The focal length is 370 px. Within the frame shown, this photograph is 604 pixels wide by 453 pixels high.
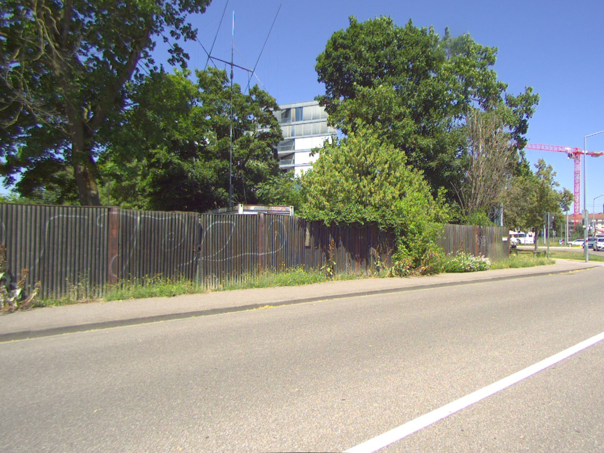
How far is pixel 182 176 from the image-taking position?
97.1 ft

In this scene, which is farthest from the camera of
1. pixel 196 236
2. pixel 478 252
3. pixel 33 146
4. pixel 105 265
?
pixel 478 252

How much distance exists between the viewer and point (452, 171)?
23.8 metres

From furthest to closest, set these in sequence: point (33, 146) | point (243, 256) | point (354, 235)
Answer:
point (33, 146) → point (354, 235) → point (243, 256)

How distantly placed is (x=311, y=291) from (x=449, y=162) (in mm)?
14259

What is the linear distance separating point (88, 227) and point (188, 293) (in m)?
2.66

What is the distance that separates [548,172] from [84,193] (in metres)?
38.4

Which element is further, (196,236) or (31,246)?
(196,236)

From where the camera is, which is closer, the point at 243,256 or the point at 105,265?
the point at 105,265

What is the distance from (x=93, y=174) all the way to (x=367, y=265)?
1395 centimetres

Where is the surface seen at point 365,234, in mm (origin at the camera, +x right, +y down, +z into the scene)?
(2359, 309, 13778)

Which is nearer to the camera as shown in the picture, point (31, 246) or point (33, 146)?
point (31, 246)

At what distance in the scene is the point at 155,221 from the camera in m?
9.26

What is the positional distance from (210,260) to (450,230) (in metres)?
11.7

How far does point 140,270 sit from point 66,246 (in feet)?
5.42

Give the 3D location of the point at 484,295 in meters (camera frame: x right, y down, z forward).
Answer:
(4.73, 1.71, 9.54)

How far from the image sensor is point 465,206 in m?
20.8

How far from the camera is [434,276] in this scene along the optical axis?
1277cm

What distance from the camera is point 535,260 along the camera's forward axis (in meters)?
20.3

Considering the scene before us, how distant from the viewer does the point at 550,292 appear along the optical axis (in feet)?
32.8

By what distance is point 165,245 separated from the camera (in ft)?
30.9

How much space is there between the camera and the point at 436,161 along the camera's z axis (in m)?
20.5

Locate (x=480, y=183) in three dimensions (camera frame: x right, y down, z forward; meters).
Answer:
(9.78, -2.27, 20.22)
